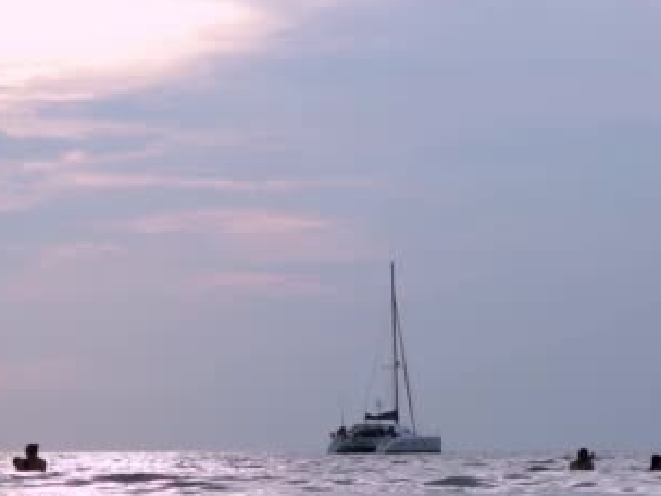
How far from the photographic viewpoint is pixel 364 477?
156ft

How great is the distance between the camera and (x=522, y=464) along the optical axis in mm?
68041

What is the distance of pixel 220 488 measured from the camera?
38.2 m

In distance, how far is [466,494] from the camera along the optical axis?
3604 cm

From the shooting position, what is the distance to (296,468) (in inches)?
2373

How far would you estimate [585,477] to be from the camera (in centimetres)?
4734

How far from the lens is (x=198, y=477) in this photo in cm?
4482

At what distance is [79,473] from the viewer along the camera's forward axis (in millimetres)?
50872

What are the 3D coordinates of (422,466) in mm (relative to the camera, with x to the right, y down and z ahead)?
(3506, 8296, 60629)

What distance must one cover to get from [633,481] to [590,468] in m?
8.53

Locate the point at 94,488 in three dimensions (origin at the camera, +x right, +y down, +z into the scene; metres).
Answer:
(-5.61, 5.72, 38.30)

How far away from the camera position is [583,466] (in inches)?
2080

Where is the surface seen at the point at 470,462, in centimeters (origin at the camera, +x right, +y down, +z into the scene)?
(657, 1004, 7478)

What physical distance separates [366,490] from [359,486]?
261 cm
